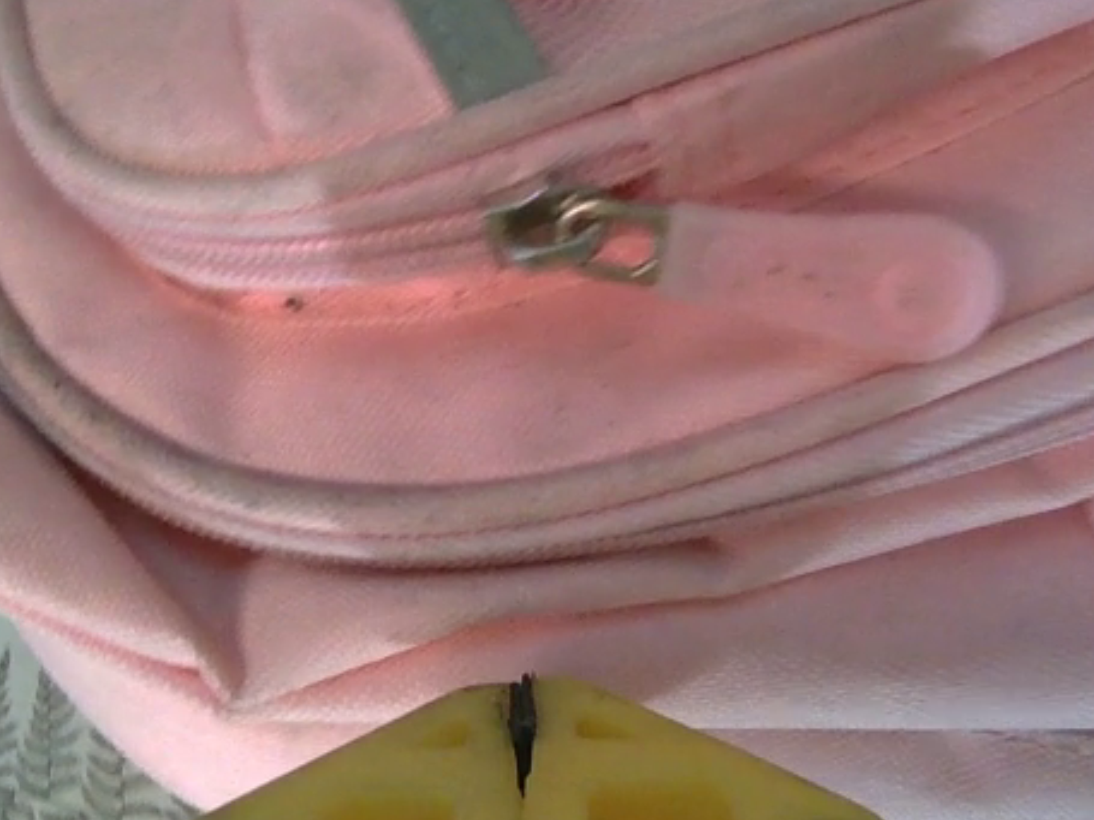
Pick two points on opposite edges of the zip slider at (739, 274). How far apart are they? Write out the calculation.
Real size ≈ 5.3 cm
Edges: (498, 256), (1001, 295)
Apparent size = √((1001 − 498)² + (295 − 256)²) = 505 px
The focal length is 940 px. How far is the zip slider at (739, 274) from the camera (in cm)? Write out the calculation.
Depth = focal length × real size ÷ apparent size = 940 × 5.3 ÷ 505 = 9.9 cm
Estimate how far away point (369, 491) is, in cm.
10.5
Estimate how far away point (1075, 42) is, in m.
0.10
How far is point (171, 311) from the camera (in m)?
0.11
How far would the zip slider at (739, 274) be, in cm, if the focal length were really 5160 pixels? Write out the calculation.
Depth = focal length × real size ÷ apparent size = 5160 × 5.3 ÷ 505 = 54.2 cm
